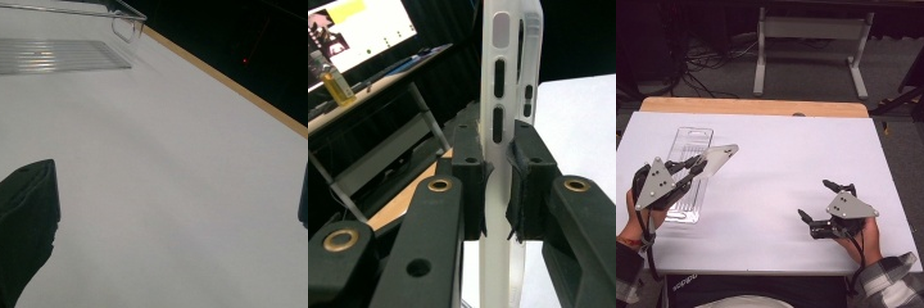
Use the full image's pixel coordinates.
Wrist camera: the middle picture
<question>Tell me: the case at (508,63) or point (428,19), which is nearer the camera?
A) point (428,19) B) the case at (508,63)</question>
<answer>B</answer>
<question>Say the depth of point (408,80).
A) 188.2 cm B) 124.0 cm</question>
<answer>B</answer>
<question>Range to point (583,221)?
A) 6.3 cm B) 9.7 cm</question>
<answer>A</answer>
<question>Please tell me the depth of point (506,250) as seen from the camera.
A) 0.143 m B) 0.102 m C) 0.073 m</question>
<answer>B</answer>
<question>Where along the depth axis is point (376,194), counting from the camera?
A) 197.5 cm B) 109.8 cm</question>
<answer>A</answer>
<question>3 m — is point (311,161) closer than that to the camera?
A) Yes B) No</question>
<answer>A</answer>
